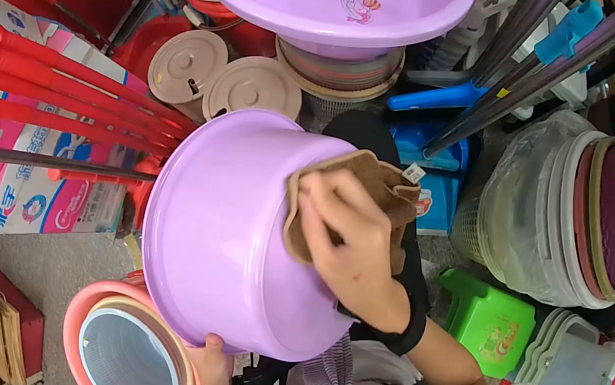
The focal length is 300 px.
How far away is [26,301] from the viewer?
802 mm

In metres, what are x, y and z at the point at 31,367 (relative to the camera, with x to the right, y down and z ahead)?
(-1.249, 0.791, 0.735)

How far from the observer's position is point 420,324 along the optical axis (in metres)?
0.246

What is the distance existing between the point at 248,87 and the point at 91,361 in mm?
686

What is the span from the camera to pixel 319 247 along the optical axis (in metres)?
0.232

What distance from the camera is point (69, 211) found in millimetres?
580

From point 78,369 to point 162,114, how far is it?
0.576 m

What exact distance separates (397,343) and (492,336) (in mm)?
524

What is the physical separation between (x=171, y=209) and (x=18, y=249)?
4.084 feet

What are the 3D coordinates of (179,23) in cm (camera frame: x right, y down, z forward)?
(-39.3, -57.8, 81.1)

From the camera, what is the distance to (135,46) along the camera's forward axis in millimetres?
812

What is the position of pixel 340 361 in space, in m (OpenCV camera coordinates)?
(0.052, 0.222, 0.353)

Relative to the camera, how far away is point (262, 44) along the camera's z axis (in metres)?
0.845

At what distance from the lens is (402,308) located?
0.244 metres

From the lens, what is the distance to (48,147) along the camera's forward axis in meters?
0.426

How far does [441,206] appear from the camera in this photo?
808mm

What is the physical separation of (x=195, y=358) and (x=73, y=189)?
0.570 m

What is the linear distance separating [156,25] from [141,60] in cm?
13.5
